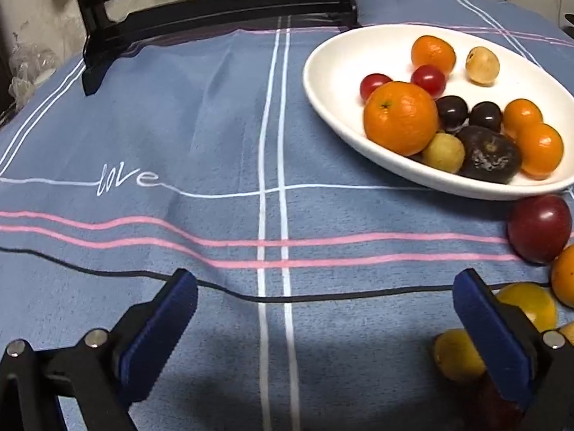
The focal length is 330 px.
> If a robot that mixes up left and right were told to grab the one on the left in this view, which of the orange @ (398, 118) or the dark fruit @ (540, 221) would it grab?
the dark fruit
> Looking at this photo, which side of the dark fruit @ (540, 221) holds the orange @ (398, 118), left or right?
left
